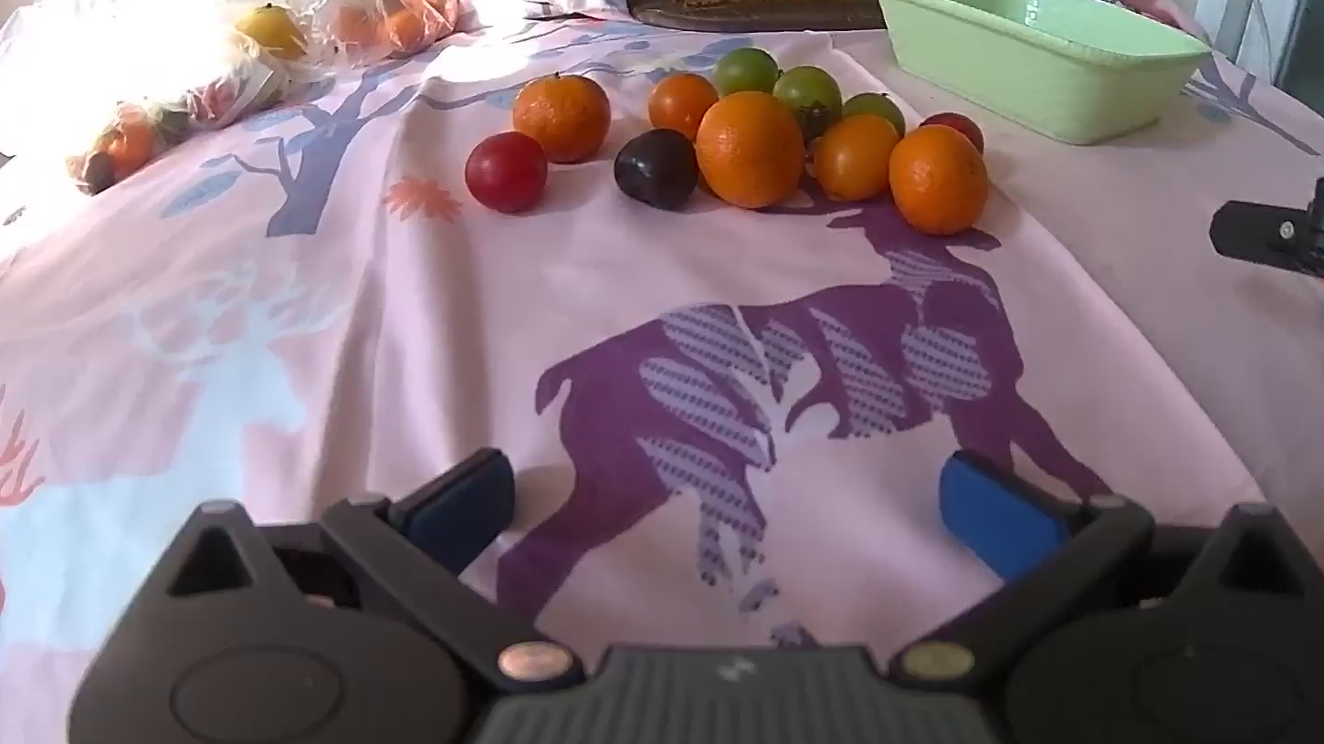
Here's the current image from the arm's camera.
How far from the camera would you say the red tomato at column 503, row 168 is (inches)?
8.9 in.
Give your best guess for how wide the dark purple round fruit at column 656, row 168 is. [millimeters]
29 mm.
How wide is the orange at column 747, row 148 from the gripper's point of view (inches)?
1.4 in.
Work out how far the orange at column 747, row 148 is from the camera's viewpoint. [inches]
8.7 in.
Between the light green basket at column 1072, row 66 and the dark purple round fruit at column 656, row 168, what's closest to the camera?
The dark purple round fruit.
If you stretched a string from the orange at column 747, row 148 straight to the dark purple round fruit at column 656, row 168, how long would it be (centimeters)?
3.3 cm.
